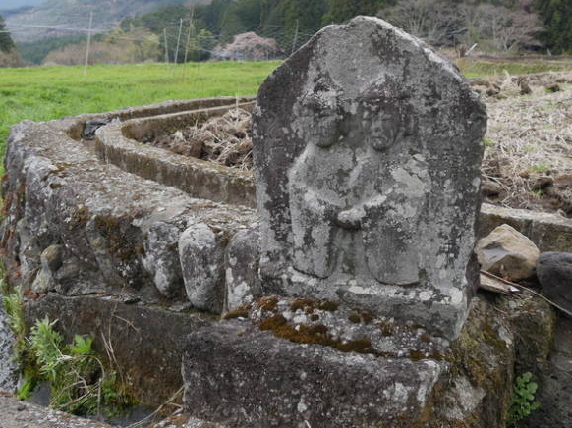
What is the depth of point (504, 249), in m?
2.734
